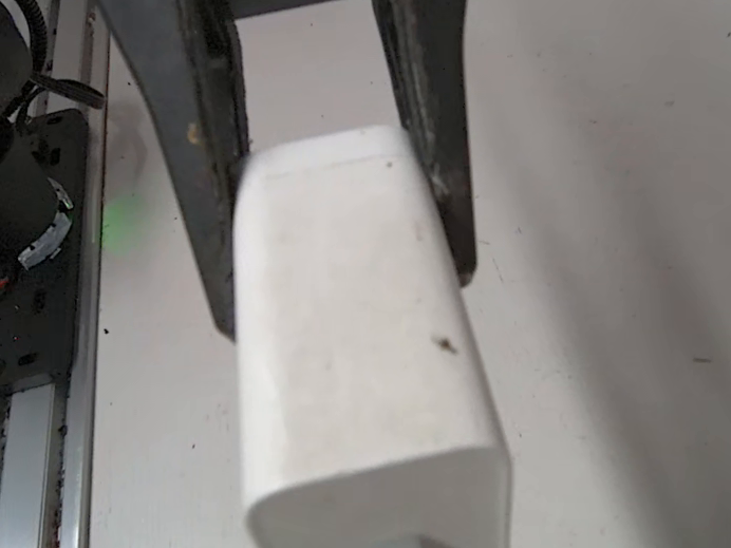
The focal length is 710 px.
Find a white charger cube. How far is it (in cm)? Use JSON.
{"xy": [372, 434], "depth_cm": 7.9}
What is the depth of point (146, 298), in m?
0.389
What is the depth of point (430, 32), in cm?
10.7
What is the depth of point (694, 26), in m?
0.469
